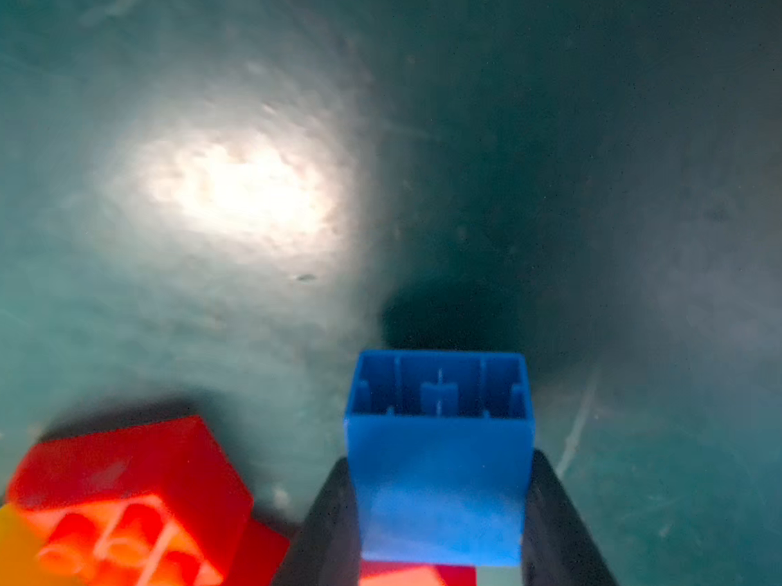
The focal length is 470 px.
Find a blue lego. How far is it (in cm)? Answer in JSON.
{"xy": [441, 429], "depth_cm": 7.9}
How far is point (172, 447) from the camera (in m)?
0.104
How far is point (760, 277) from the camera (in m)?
0.090
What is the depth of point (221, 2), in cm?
7.2
